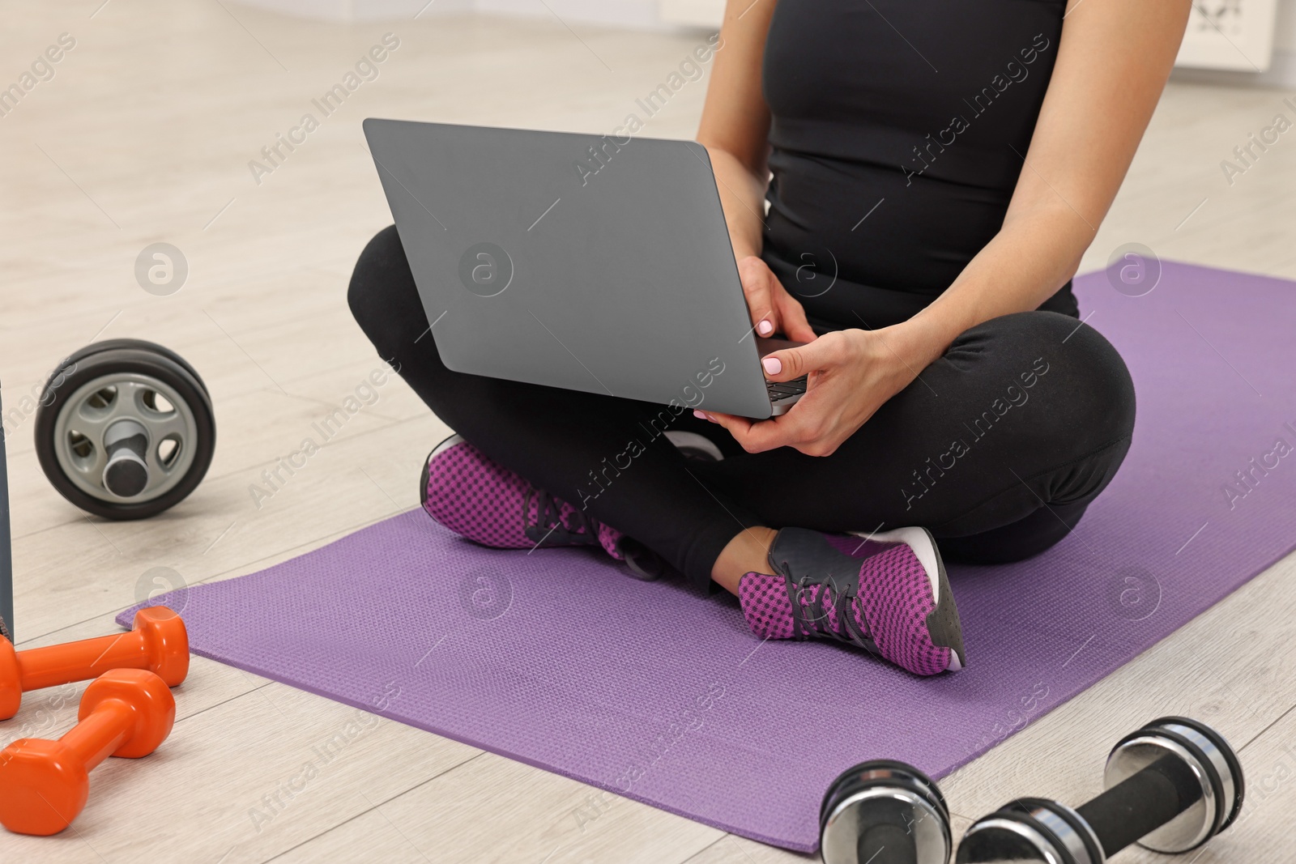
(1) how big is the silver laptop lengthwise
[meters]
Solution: 0.38
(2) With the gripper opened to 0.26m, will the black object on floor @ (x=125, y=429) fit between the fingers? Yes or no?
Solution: Yes
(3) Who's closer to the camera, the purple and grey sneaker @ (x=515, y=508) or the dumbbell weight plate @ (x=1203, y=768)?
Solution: dumbbell weight plate
